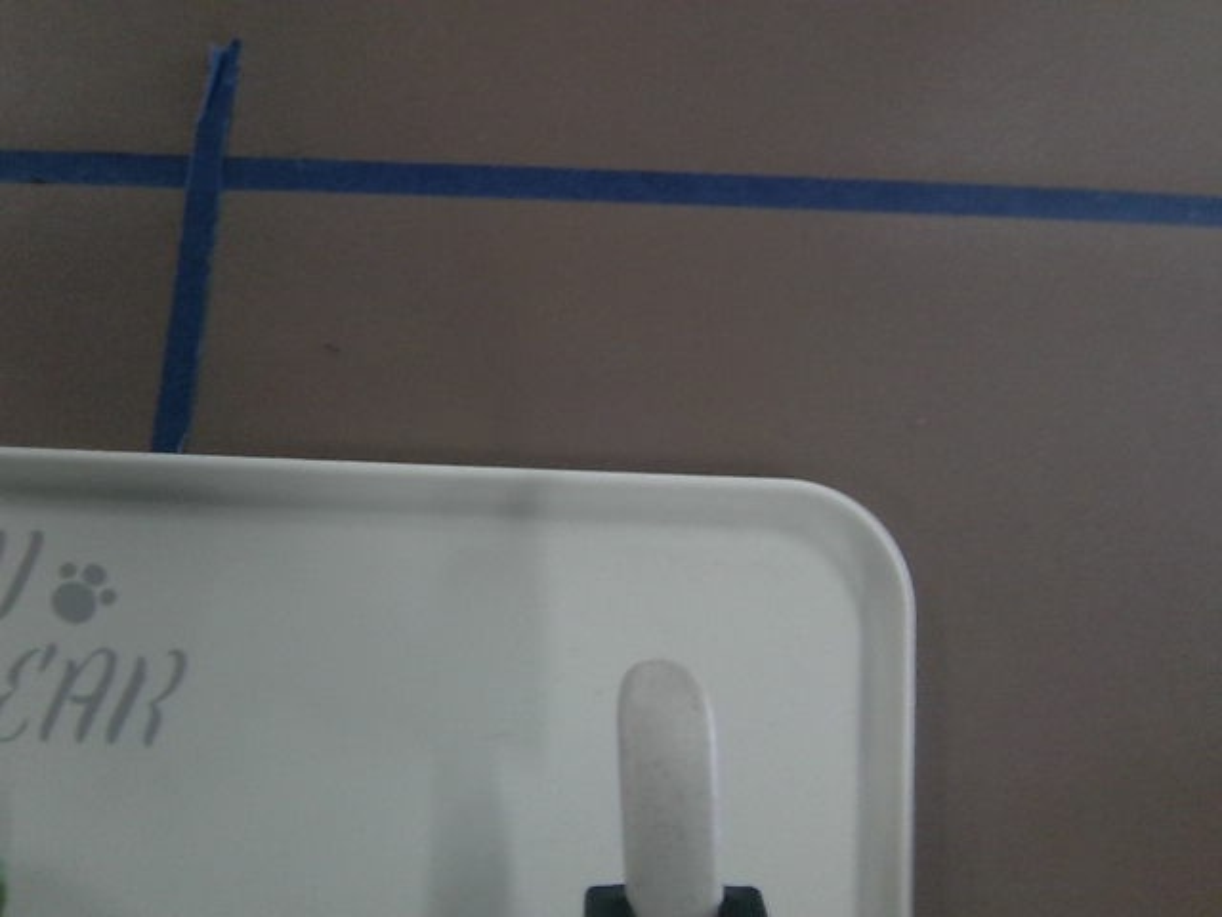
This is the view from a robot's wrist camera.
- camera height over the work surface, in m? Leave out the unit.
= 0.239
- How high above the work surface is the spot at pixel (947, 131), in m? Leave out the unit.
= 0.000
